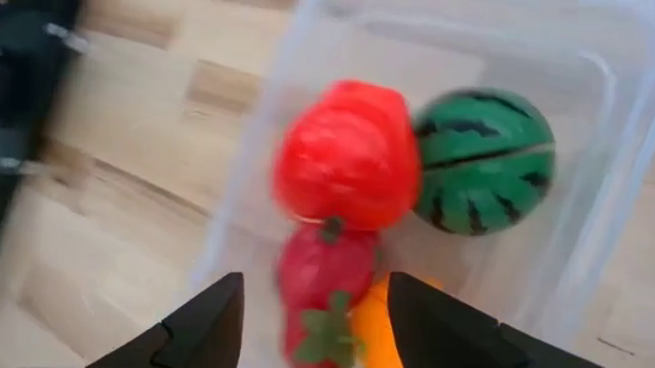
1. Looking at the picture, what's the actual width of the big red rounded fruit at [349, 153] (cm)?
5.2 centimetres
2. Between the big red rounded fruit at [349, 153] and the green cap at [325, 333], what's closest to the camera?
the big red rounded fruit
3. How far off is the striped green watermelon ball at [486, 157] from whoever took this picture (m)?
0.141 metres
